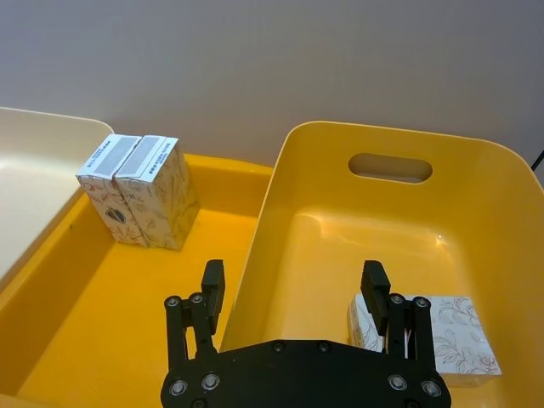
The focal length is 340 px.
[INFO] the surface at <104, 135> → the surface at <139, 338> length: 23 cm
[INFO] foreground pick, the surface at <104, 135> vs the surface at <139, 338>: the surface at <139, 338>
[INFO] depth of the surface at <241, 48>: 28 cm
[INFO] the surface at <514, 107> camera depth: 27 cm
